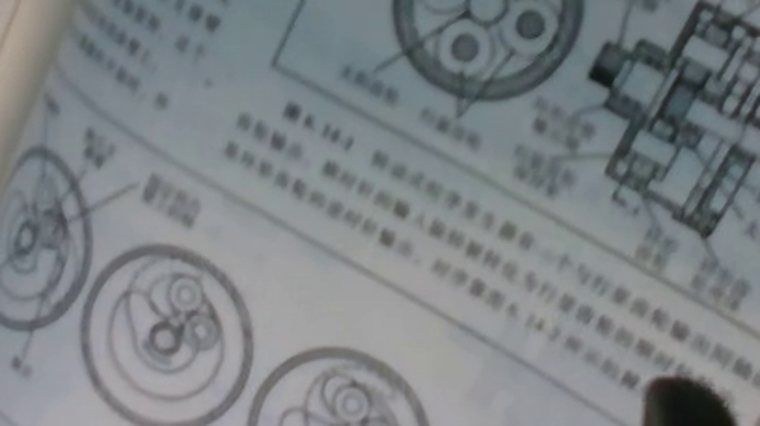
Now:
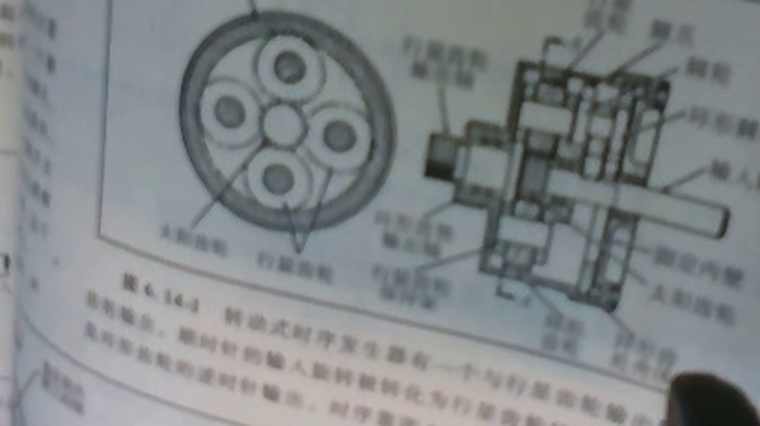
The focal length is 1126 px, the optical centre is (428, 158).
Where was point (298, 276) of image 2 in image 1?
[450, 138]
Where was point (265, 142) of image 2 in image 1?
[466, 14]
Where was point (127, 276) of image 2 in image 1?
[291, 105]
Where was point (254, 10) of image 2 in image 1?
out of view
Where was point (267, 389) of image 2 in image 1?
[384, 234]
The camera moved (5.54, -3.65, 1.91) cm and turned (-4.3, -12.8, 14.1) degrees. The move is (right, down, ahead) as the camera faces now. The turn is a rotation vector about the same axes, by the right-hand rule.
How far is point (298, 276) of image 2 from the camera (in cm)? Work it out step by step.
In image 1: (450, 138)
Lens distortion: small
Corrected for the turn = (450, 138) rotated by (4.3, 12.8, -14.1) degrees = (689, 15)
Parallax in x = 689 - 298 = 391 px
Pixels from centre = 689 - 428 = 261 px
Depth = (focal length * move right - pixels from centre * move ahead) / parallax = (1126 * 5.54 - 261 * 1.91) / 391 = (6238.04 - 498.51) / 391 = 5739.53 / 391 = 14.7 cm
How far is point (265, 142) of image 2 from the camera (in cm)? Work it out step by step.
In image 1: (466, 14)
Lens distortion: small
Corrected for the turn = (466, 14) rotated by (4.3, 12.8, -14.1) degrees = (675, -115)
Parallax in x = 675 - 265 = 410 px
Pixels from centre = 675 - 428 = 247 px
Depth = (focal length * move right - pixels from centre * move ahead) / parallax = (1126 * 5.54 - 247 * 1.91) / 410 = (6238.04 - 471.77) / 410 = 5766.27 / 410 = 14.1 cm
